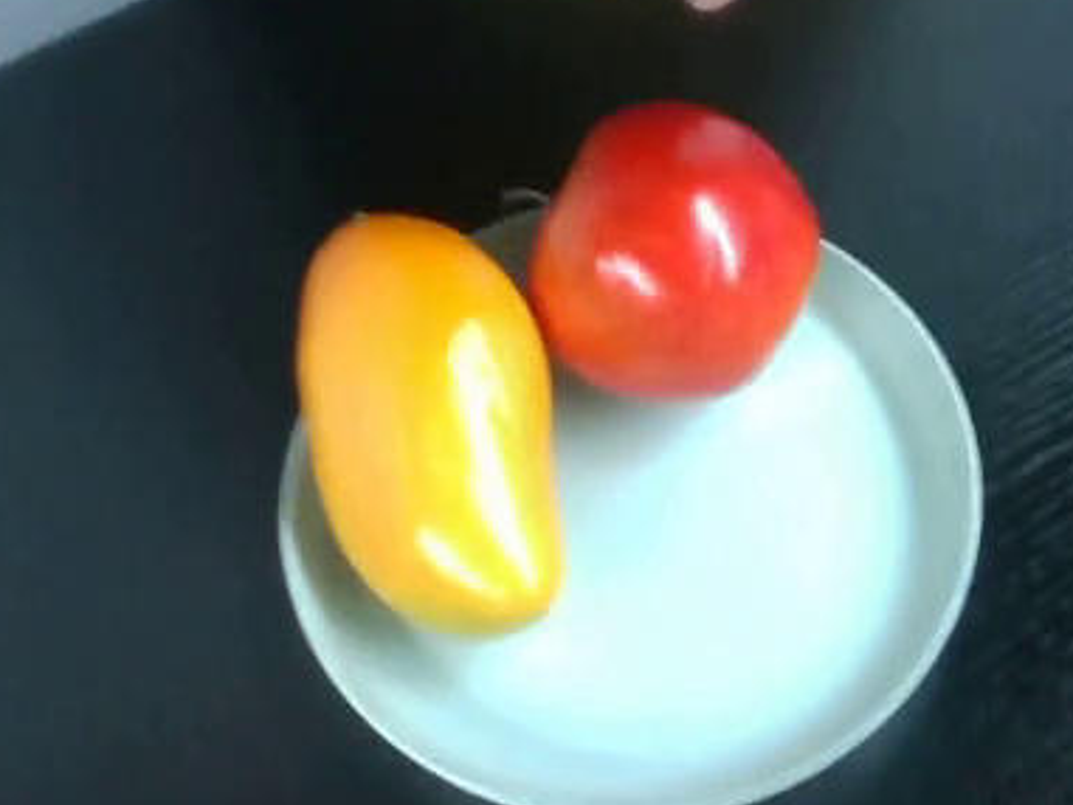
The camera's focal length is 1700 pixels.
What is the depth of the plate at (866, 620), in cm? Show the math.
Actual size: about 17.5 cm
Edges: (330, 679), (979, 460)
Size in pixels = sqrt((979 - 330)^2 + (679 - 460)^2) = 685 px
Distance from the camera = focal length * actual size / size in pixels = 1700 * 17.5 / 685 = 43.4 cm
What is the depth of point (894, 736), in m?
0.424
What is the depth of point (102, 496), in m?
0.481
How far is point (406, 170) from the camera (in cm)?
53.5
